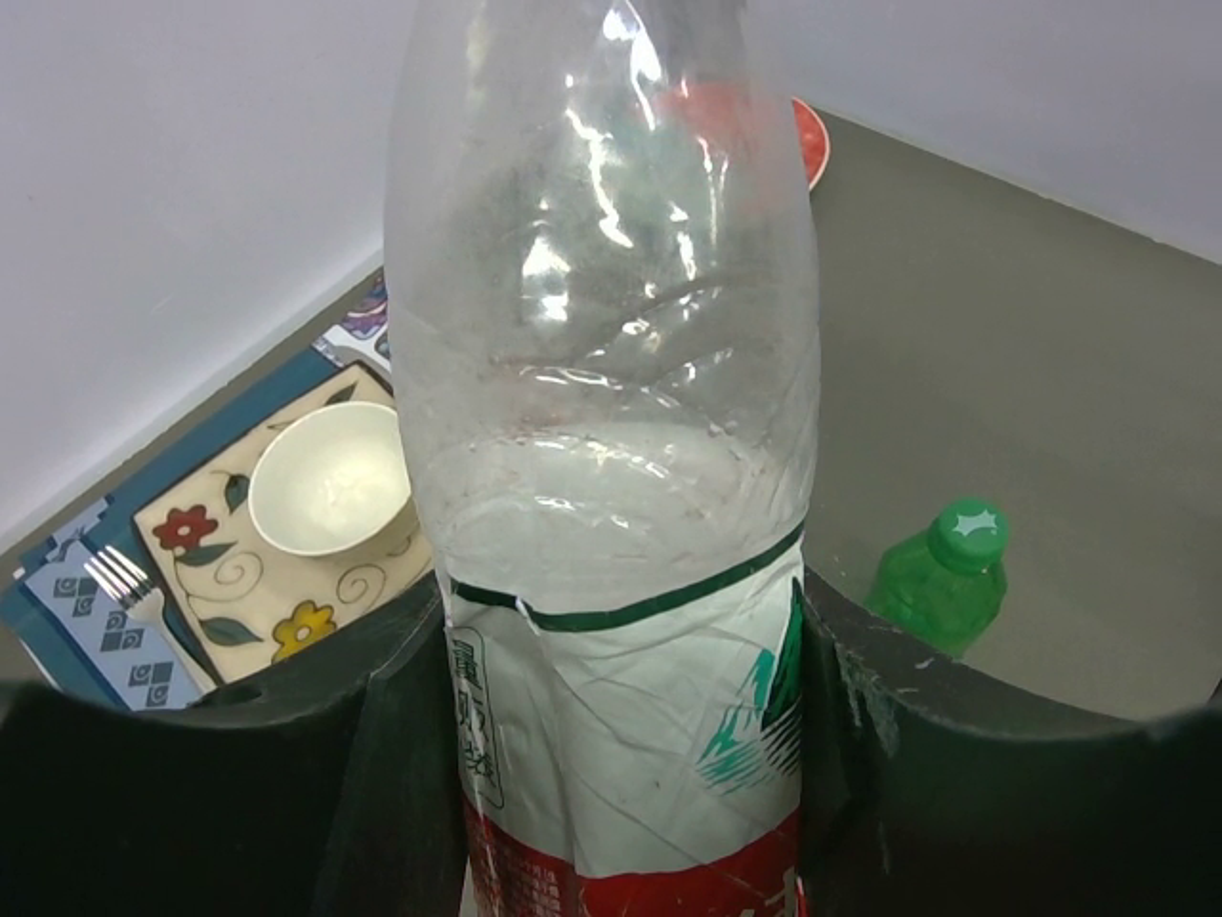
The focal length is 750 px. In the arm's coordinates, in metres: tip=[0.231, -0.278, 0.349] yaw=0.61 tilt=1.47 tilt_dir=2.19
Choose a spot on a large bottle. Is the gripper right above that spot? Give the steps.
Large bottle: pixel (600, 237)
Spot straight below the gripper: (625, 555)
Error right in the picture ≈ 0.008 m, after correcting for the viewing angle (in raw pixels, the point is left of the landing spot)
Error up in the picture ≈ -0.008 m, after correcting for the viewing angle (in raw pixels, the point is above the landing spot)
Picture right, in the arm's axes = (cos(yaw), sin(yaw)) = (cos(0.61), sin(0.61)) = (0.820, 0.573)
Picture up, in the arm's axes = (-sin(yaw), cos(yaw)) = (-0.573, 0.820)
Move = error right * picture right + error up * picture up = 0.008 * (0.820, 0.573) + (-0.008) * (-0.573, 0.820) = (0.011, -0.002) m
Goal = tip + move = (0.231, -0.278) + (0.011, -0.002) = (0.242, -0.280) m
Distance to move = sqrt(0.011^2 + (-0.002)^2) = 0.011 m
Lined up (within 0.02 m)? 0.011 < 0.02, so yes
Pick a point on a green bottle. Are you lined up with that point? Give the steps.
Green bottle: pixel (940, 583)
Spot straight below the gripper: (625, 555)
Error right in the picture ≈ 0.122 m
Error up in the picture ≈ 0.080 m, after correcting for the viewing angle (in raw pixels, the point is below the landing spot)
Picture right, in the arm's axes = (cos(yaw), sin(yaw)) = (cos(0.61), sin(0.61)) = (0.820, 0.573)
Picture up, in the arm's axes = (-sin(yaw), cos(yaw)) = (-0.573, 0.820)
Move = error right * picture right + error up * picture up = 0.122 * (0.820, 0.573) + 0.080 * (-0.573, 0.820) = (0.054, 0.136) m
Goal = tip + move = (0.231, -0.278) + (0.054, 0.136) = (0.285, -0.142) m
Distance to move = sqrt(0.054^2 + 0.136^2) = 0.146 m
Lined up (within 0.02 m)? 0.146 >= 0.02, so no
